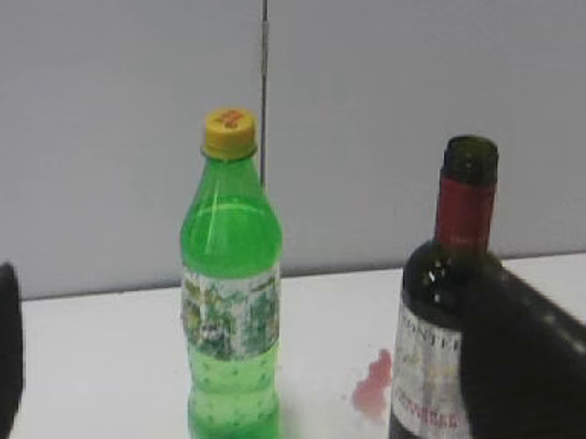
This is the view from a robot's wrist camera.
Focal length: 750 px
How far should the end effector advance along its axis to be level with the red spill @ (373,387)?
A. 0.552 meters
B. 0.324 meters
B. 0.324 meters
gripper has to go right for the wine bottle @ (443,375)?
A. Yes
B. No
A. Yes
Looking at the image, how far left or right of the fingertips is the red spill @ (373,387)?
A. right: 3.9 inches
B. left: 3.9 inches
A. right: 3.9 inches
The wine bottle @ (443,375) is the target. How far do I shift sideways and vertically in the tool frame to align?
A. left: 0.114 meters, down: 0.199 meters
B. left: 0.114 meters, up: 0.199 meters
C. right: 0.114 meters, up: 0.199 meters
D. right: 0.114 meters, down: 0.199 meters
D. right: 0.114 meters, down: 0.199 meters
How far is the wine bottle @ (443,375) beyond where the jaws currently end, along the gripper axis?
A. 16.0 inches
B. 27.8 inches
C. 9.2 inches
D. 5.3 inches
C. 9.2 inches
